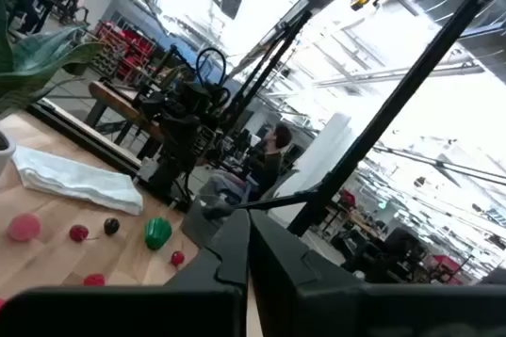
Teleop here, how wide is the green pepper seen at <157, 229> so I can set the jaws? Give it in cm.
Answer:
5.5
how far apart the red cherry seen at <178, 257> and the white cloth seen at <52, 174>
Give it in cm.
Answer:
25.3
